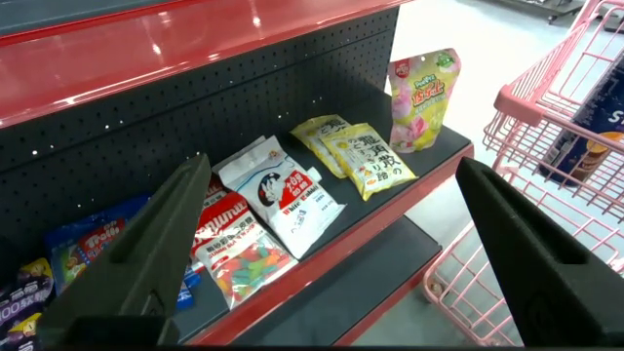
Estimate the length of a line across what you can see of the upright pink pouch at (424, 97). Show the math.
Real span ≈ 19.9 cm
Endpoints: (424, 53), (426, 148)
Span in pixels = √((426 - 424)² + (148 - 53)²) = 95 px
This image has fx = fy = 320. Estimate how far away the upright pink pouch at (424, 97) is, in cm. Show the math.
Depth = focal length × real span / span in pixels = 320 × 19.9 / 95 = 67.0 cm
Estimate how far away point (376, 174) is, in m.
0.631
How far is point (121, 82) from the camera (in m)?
0.189
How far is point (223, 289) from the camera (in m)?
0.480
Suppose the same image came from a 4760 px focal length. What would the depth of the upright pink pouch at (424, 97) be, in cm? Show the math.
Depth = focal length × real span / span in pixels = 4760 × 19.9 / 95 = 997.1 cm
